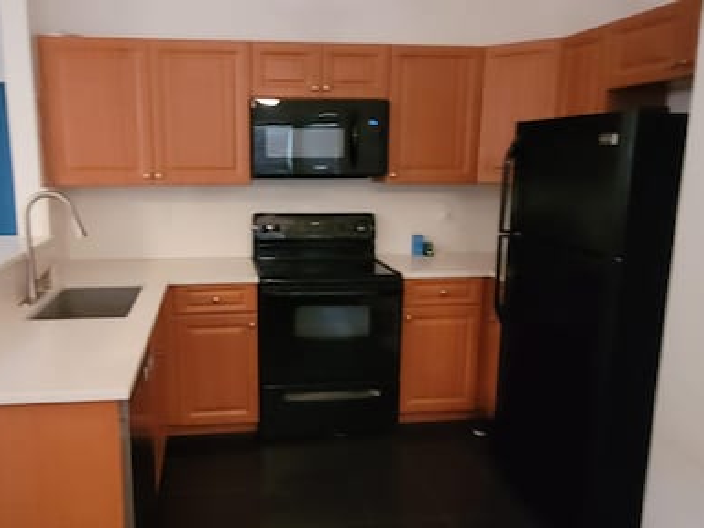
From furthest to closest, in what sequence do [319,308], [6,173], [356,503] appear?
[6,173] > [319,308] > [356,503]

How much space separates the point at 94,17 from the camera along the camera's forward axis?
3019 mm

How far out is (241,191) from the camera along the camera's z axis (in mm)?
3405

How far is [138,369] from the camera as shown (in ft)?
5.33

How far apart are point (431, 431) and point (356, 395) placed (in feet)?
1.57

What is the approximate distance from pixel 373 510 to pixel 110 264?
1.90 metres

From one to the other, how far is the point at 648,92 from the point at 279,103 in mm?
1789

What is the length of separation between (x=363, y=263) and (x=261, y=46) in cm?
132

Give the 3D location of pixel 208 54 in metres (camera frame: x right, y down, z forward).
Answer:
(-0.74, -1.08, 2.93)

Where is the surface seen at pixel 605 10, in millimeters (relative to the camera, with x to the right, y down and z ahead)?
(1458, -1482, 3634)

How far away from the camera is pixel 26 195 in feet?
9.00

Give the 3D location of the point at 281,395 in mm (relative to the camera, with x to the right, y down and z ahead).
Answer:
(-369, 673, 2971)

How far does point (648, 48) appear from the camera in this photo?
2.67m

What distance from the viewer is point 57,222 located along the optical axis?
10.2 feet

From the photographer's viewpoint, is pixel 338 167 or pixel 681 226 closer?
pixel 681 226

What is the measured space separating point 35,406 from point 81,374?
14 centimetres

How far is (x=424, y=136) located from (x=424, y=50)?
1.48 ft

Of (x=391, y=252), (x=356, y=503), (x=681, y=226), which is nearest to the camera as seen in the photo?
(x=681, y=226)

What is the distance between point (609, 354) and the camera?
210 centimetres

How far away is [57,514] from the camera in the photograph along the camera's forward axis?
4.88ft

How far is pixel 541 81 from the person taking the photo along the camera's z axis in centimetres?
318

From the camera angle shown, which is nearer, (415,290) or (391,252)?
(415,290)
